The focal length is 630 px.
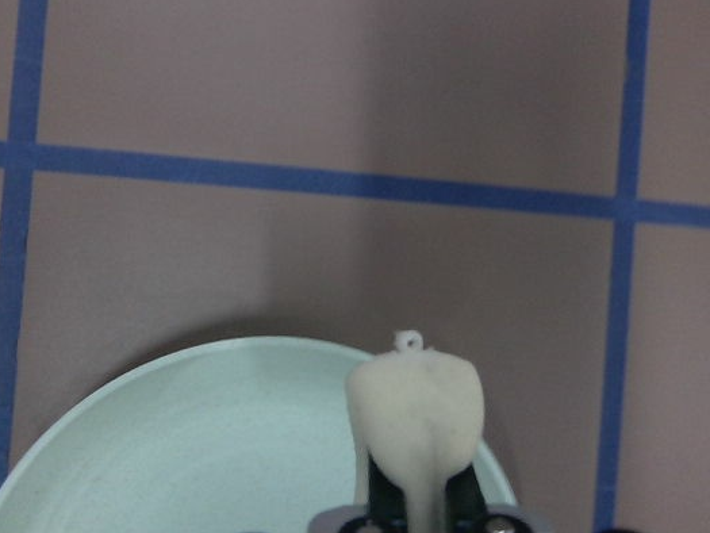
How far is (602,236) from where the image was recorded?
261mm

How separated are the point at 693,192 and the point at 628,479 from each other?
0.13 m

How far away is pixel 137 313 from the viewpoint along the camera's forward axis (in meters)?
0.24

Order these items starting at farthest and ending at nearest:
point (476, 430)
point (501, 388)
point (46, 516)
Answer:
point (501, 388)
point (46, 516)
point (476, 430)

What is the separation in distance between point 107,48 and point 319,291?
0.396ft

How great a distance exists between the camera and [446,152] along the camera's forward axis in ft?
0.82

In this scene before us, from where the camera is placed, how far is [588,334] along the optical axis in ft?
0.86

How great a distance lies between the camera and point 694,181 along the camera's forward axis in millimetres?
266

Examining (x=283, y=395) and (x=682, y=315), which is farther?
(x=682, y=315)

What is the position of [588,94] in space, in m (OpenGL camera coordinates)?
(0.098, 0.072, -0.258)

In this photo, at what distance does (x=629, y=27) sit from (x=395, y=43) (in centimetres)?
10.2

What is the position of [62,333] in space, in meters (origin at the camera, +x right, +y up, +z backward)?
(-0.107, -0.025, -0.233)

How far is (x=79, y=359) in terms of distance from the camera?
0.23 metres

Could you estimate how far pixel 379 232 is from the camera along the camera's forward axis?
0.25 meters

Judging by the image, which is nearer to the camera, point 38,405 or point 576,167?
point 38,405

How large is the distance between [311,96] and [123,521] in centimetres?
17.4

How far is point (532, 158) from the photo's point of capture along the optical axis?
0.839ft

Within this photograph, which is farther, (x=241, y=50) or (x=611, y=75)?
(x=611, y=75)

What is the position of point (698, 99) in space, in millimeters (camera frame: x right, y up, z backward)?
(149, 72, -265)

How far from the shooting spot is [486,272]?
0.26 meters

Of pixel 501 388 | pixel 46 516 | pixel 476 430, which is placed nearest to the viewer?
pixel 476 430

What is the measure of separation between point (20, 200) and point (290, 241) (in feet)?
0.32

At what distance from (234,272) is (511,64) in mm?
140
